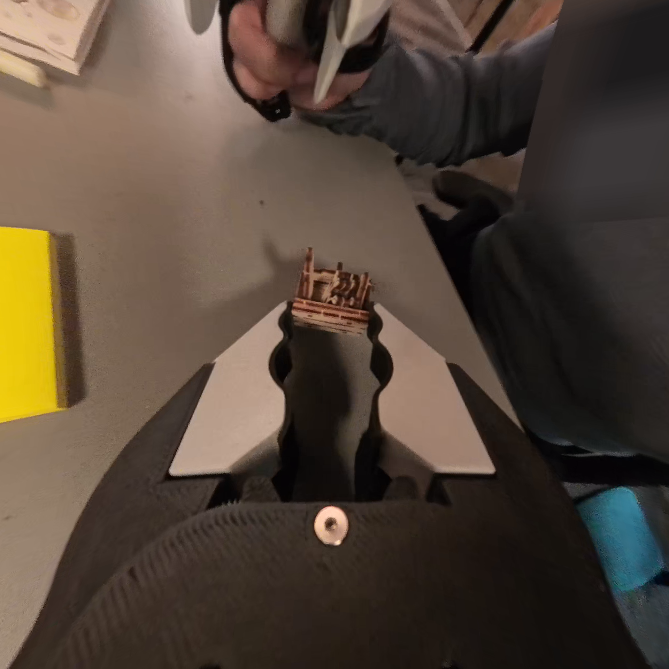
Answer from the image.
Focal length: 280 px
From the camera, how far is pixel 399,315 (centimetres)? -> 20.4
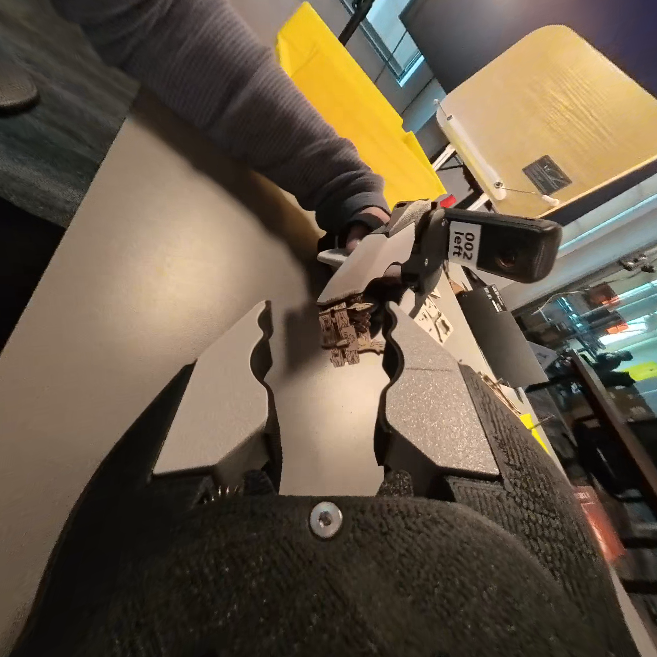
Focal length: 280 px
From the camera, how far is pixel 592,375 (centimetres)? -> 199.4
